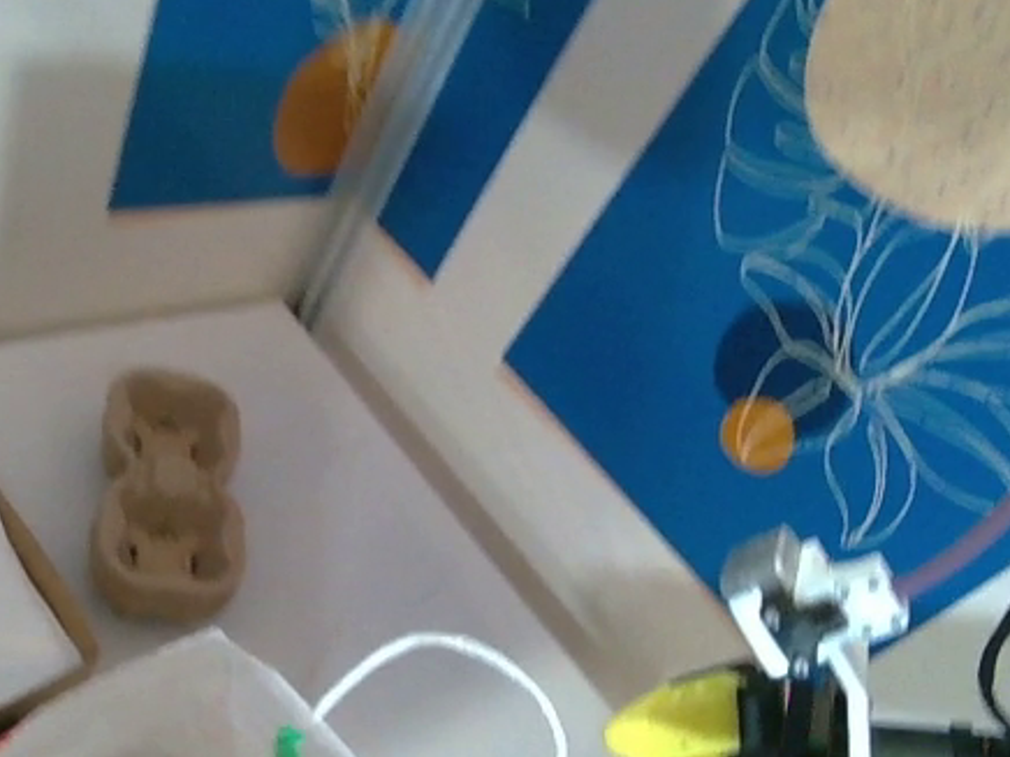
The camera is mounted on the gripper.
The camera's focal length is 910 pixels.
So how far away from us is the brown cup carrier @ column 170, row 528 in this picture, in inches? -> approximately 27.6 in
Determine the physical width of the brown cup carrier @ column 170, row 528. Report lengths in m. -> approximately 0.093 m
